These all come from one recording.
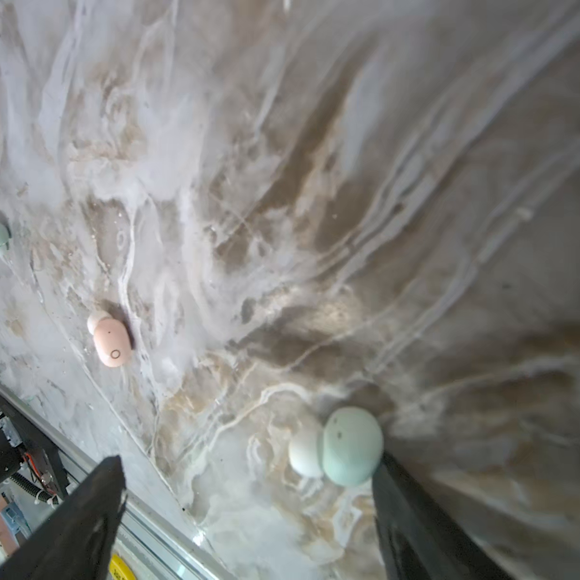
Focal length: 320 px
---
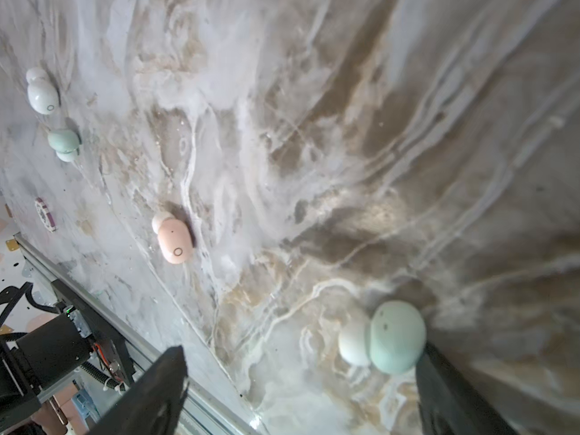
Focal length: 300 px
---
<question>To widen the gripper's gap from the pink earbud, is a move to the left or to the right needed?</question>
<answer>Right</answer>
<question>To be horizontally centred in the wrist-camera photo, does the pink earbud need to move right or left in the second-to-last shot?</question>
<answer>Right</answer>
